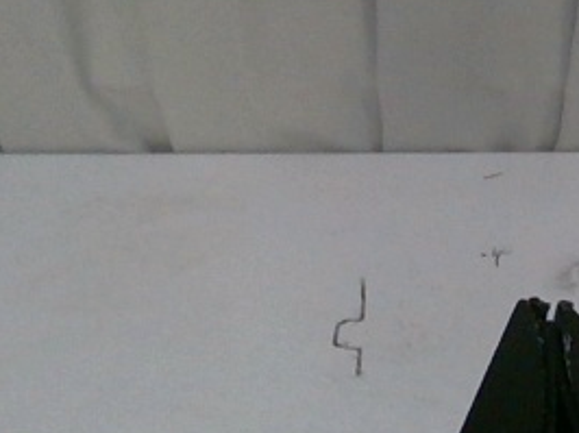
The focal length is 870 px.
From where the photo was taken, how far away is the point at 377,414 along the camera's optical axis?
0.43 m

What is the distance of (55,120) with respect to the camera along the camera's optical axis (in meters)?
0.62

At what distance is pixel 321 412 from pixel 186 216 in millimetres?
185

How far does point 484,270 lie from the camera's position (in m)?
0.50

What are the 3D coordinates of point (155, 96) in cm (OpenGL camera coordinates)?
(-8.7, 8.0, -59.5)

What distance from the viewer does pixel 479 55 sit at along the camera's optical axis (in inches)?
20.90

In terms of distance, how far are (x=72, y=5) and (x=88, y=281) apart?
0.17 metres

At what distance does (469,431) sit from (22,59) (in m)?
0.55

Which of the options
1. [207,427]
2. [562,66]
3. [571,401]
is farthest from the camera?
[562,66]

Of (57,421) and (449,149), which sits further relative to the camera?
(449,149)

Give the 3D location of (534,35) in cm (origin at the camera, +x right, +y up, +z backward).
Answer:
(15.1, 11.1, -51.6)

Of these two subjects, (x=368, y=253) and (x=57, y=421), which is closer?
(x=57, y=421)

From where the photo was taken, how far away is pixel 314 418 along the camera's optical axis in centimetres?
43.0

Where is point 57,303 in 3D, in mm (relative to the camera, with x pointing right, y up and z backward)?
(-125, -46, -519)

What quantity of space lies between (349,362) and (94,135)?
0.882 feet

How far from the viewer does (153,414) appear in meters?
0.45

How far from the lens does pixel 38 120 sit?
619 millimetres

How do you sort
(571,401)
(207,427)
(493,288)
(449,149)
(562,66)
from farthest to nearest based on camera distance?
(449,149) > (562,66) > (493,288) > (207,427) > (571,401)

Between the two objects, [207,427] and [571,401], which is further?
[207,427]

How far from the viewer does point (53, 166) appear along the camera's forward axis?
2.081 feet

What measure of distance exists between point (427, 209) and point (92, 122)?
236 mm

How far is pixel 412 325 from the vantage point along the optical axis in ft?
1.55

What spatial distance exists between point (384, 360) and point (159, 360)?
115 mm
